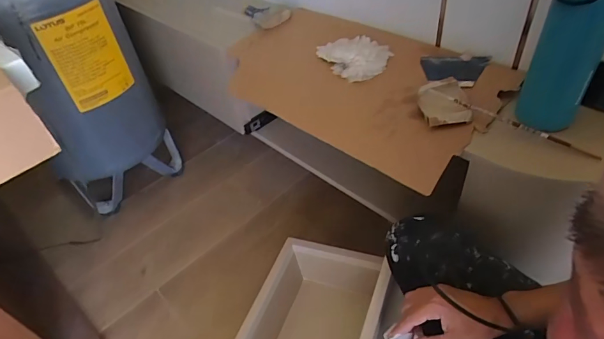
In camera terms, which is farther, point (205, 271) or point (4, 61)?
point (205, 271)

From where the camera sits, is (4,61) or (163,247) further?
(163,247)

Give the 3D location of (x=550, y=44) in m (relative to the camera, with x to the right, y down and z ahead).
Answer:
(0.394, -0.199, 0.613)

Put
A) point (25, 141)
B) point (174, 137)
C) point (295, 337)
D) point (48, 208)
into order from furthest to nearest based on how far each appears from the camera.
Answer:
point (174, 137)
point (48, 208)
point (295, 337)
point (25, 141)

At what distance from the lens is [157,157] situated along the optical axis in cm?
133.1

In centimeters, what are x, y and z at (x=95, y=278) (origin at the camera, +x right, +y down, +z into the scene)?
(-58.2, 30.9, 108.9)

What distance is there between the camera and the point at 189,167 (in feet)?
4.786

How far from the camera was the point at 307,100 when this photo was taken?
0.860 m

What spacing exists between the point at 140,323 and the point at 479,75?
1006 millimetres

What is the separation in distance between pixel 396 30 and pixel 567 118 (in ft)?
1.880

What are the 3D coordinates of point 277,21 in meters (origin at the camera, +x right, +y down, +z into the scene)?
(-0.071, -0.425, 1.111)

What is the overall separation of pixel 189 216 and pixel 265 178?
275 millimetres

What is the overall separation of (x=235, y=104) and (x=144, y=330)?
25.96 inches

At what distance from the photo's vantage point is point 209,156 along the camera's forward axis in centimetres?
149.9

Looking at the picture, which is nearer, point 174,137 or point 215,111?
point 215,111

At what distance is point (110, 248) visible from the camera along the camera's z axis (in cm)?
113.3

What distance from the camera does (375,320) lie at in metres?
0.672

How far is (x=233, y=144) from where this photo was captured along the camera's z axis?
1.529 meters

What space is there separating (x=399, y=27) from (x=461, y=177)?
58.3 cm

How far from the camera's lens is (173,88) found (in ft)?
4.600

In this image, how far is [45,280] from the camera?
104.2cm

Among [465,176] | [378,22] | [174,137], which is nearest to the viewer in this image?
[465,176]

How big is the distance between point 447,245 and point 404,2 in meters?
0.704
